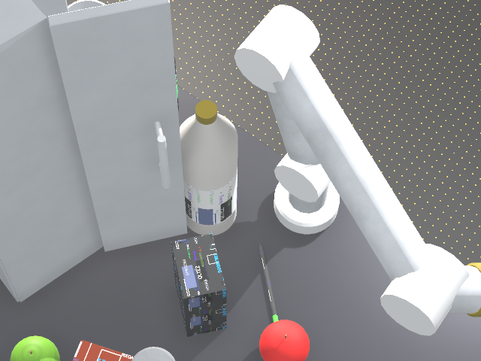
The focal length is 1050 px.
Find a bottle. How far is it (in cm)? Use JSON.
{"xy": [209, 170], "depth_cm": 149.3}
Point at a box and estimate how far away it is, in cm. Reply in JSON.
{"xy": [199, 284], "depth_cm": 147.8}
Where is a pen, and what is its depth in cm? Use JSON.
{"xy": [267, 283], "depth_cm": 164.0}
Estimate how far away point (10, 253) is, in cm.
149.0
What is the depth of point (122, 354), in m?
1.589
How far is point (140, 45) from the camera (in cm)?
121.5
